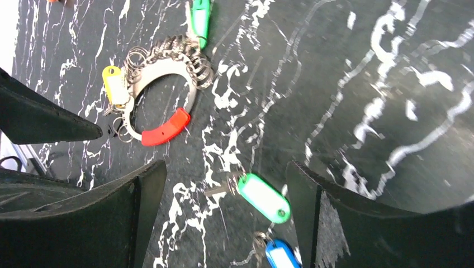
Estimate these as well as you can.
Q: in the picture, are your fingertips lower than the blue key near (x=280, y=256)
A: No.
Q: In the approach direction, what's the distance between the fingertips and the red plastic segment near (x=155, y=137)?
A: Around 8.9 centimetres.
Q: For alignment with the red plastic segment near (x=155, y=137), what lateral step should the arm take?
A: Left 8.1 centimetres.
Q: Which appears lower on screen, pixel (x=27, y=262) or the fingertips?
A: Pixel (x=27, y=262).
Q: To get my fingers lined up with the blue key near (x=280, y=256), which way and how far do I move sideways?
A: Right 4.2 centimetres.
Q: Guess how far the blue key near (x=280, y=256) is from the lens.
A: Around 19.1 centimetres.
